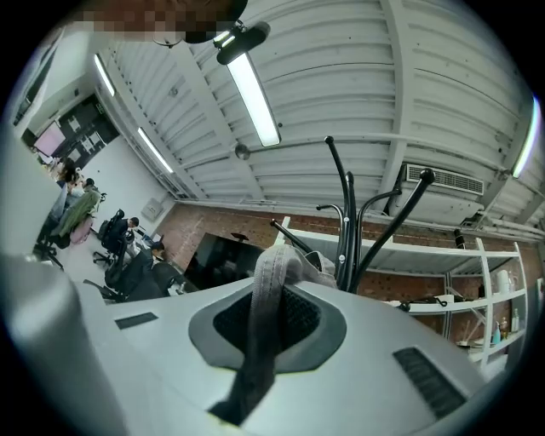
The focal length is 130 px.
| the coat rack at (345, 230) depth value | 0.26 metres |
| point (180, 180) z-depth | 3.16 metres |
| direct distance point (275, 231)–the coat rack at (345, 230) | 1.71 metres |
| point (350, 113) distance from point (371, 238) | 1.47 metres |
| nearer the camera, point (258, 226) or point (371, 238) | point (371, 238) |
